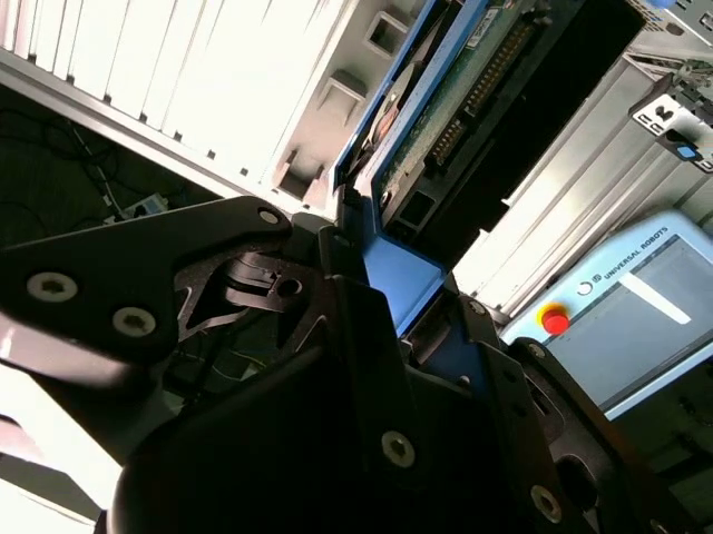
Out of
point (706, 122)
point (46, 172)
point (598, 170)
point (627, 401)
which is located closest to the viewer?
point (706, 122)

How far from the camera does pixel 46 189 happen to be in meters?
1.405

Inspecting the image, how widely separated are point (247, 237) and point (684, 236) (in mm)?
531

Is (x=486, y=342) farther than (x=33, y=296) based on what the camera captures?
Yes

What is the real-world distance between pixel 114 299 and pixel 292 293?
49 mm

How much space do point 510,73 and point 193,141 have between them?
1.426 feet

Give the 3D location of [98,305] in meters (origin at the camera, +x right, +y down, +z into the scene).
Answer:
(-0.040, 0.006, 0.068)

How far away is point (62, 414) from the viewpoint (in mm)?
62

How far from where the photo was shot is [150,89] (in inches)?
17.86

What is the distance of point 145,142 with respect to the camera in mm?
484

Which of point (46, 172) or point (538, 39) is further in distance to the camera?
point (46, 172)

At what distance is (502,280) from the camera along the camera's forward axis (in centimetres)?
54.8

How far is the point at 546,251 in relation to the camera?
525 mm

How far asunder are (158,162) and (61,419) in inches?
19.02

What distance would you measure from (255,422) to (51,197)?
5.521 ft

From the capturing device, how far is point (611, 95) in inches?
17.12

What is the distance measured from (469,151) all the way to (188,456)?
0.101 meters

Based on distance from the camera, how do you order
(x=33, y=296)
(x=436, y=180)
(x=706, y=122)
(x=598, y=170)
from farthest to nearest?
(x=598, y=170) → (x=706, y=122) → (x=436, y=180) → (x=33, y=296)

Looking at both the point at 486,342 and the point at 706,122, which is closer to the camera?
the point at 486,342

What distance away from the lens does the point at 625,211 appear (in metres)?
0.494

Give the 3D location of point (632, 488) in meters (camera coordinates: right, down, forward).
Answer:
(0.056, 0.045, 0.088)

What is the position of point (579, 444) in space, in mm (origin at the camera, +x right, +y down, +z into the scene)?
(52, 42, 102)

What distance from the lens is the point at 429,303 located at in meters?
0.136
